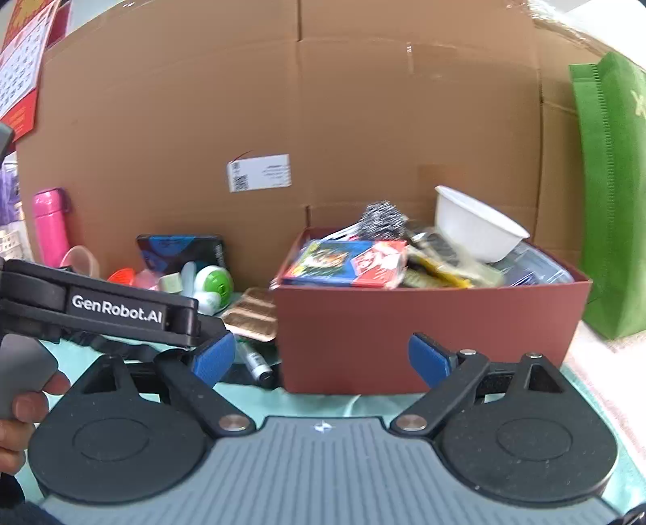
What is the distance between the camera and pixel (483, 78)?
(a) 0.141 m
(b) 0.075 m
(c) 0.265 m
(c) 0.265 m
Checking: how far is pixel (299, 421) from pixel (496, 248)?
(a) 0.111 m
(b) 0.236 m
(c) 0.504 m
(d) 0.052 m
(b) 0.236 m
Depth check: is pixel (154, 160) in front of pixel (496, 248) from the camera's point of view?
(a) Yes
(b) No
(b) No
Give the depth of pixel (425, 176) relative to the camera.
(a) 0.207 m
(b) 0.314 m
(b) 0.314 m
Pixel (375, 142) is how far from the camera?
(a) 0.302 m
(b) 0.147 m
(a) 0.302 m
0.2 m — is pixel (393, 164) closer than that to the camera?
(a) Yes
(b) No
(b) No
